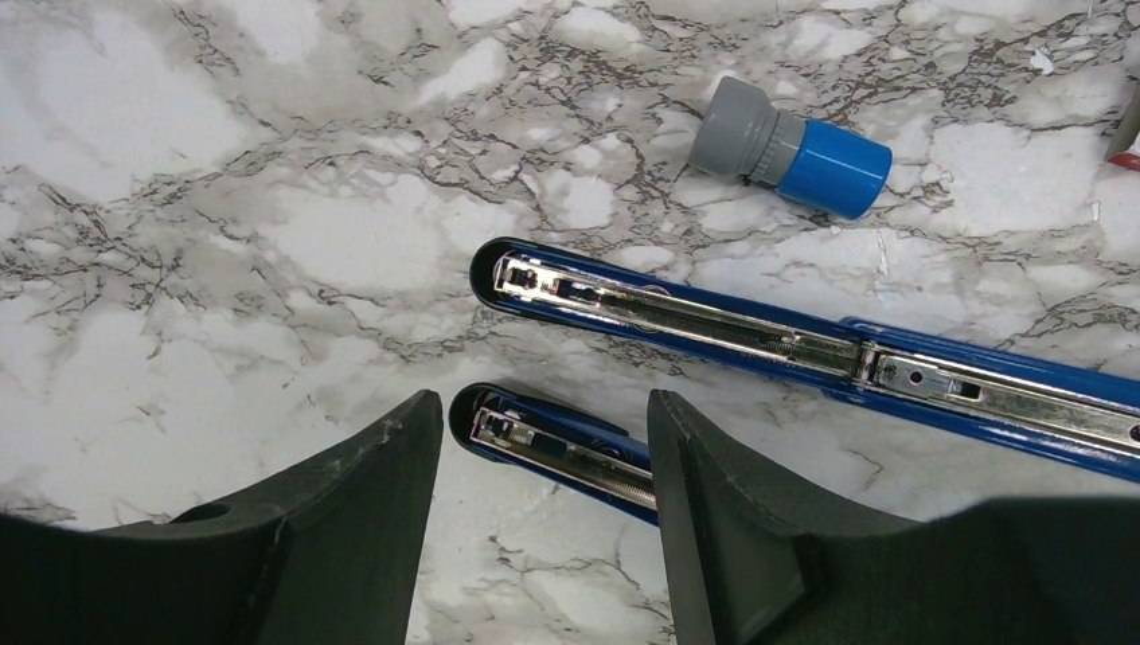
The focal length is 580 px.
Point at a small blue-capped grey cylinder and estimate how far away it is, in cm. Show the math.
Location: (809, 160)
Edge pixels: (705, 118), (880, 191)
Apparent size = √((880 − 705)² + (191 − 118)²) = 190 px
Physical size ≈ 6.4 cm
Depth = focal length × physical size ÷ apparent size = 580 × 6.4 ÷ 190 = 19.5 cm
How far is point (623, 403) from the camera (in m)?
0.235
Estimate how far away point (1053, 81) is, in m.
0.208
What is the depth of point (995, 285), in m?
0.214
